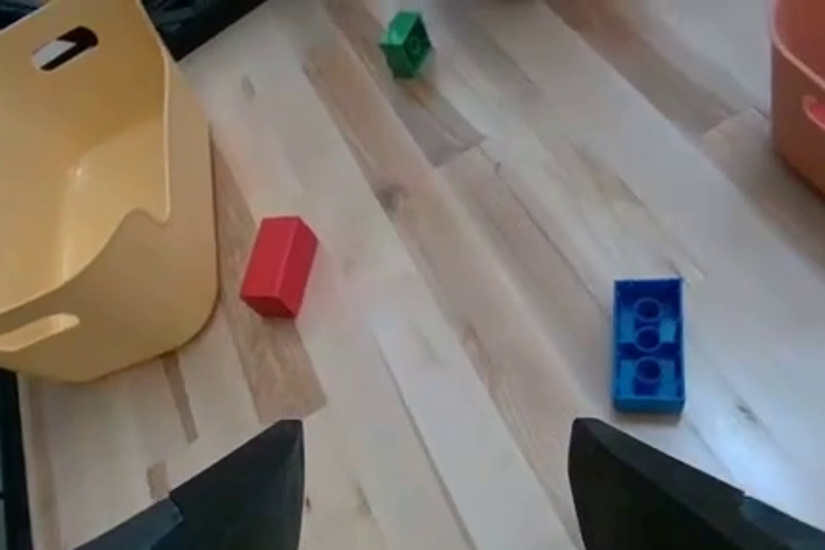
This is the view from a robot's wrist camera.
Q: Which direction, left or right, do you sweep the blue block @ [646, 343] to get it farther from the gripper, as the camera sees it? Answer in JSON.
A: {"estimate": "right"}
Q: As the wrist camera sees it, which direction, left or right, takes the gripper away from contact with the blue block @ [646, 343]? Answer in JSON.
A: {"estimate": "left"}
